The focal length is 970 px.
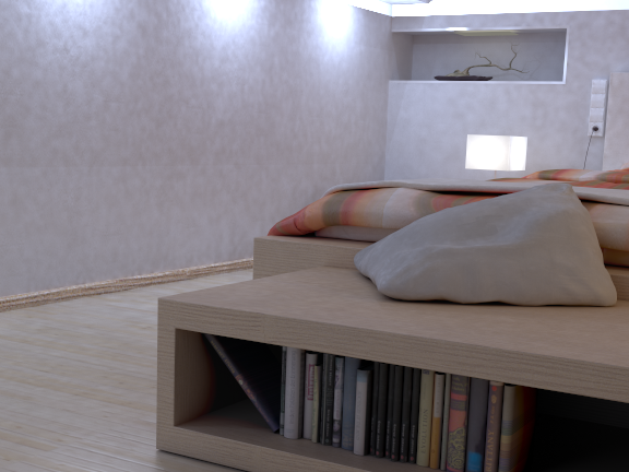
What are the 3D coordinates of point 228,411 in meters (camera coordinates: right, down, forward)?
(-0.18, 0.36, 1.99)

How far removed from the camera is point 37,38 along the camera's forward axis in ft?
10.9

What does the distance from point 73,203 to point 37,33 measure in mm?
605

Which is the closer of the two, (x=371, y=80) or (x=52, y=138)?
(x=52, y=138)

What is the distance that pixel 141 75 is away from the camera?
12.4 ft

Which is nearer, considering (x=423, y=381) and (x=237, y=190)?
(x=423, y=381)

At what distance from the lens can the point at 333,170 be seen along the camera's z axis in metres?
5.16

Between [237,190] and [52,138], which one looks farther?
[237,190]

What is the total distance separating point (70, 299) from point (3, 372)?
1.07 metres

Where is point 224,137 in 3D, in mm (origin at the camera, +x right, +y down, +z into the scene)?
(-396, -432, 4292)

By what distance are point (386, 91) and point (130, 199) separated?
224 cm

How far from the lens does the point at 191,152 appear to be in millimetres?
4101

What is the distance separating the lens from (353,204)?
2470 millimetres

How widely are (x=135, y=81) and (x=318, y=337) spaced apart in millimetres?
2324

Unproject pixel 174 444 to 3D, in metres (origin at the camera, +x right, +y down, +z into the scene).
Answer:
(-0.27, 0.41, 1.87)

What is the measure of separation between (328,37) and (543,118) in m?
1.22

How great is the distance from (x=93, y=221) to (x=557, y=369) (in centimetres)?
247

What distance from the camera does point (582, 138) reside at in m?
5.08

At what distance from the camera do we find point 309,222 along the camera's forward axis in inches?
99.2

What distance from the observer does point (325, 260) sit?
2.41 m

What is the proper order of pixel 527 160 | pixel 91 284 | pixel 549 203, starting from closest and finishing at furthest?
pixel 549 203
pixel 91 284
pixel 527 160

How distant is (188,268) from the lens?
4.12m

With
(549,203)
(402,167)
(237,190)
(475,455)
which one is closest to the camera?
(475,455)
